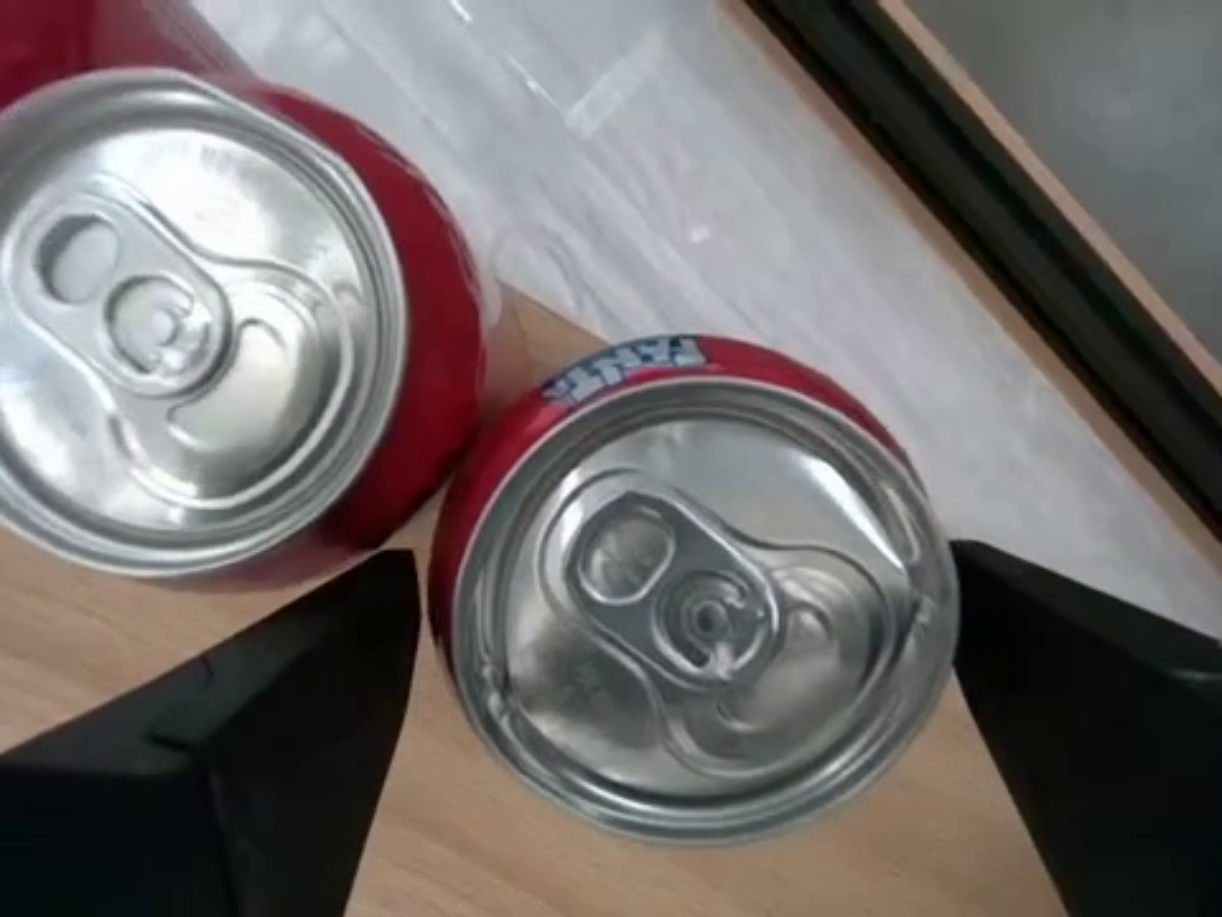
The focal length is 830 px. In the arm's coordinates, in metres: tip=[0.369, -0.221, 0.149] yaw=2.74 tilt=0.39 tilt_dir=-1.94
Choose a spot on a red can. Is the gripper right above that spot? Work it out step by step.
Red can: at (197, 322)
Spot straight below the gripper: (674, 600)
Error right in the picture ≈ -0.054 m
Error up in the picture ≈ 0.033 m
Picture right, in the arm's axes = (cos(yaw), sin(yaw)) = (cos(2.74), sin(2.74)) = (-0.920, 0.391)
Picture up, in the arm's axes = (-sin(yaw), cos(yaw)) = (-0.391, -0.920)
Move = error right × picture right + error up × picture up = -0.054 × (-0.920, 0.391) + 0.033 × (-0.391, -0.920) = (0.037, -0.051) m
Target = tip + move = (0.369, -0.221) + (0.037, -0.051) = (0.406, -0.272) m
Length of the move = √(0.037² + (-0.051)²) = 0.063 m
Lined up (within 0.02 m)? 0.063 ≥ 0.02, so no
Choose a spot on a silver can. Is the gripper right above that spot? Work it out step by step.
Silver can: at (693, 576)
Spot straight below the gripper: (674, 600)
Error right in the picture ≈ 0.001 m
Error up in the picture ≈ 0.006 m
Picture right, in the arm's axes = (cos(yaw), sin(yaw)) = (cos(2.74), sin(2.74)) = (-0.920, 0.391)
Picture up, in the arm's axes = (-sin(yaw), cos(yaw)) = (-0.391, -0.920)
Move = error right × picture right + error up × picture up = 0.001 × (-0.920, 0.391) + 0.006 × (-0.391, -0.920) = (-0.003, -0.005) m
Target = tip + move = (0.369, -0.221) + (-0.003, -0.005) = (0.366, -0.226) m
Length of the move = √((-0.003)² + (-0.005)²) = 0.006 m
Lined up (within 0.02 m)? 0.006 < 0.02, so yes
